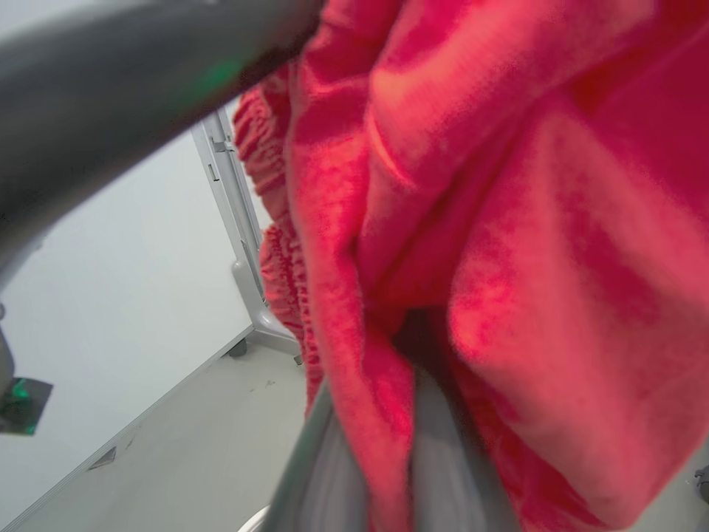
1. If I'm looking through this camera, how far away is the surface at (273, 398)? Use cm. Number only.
78.9
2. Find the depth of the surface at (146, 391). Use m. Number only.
0.696
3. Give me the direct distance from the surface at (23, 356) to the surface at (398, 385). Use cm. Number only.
68.2
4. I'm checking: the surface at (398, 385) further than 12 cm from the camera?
Nope
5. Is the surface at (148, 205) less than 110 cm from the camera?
Yep
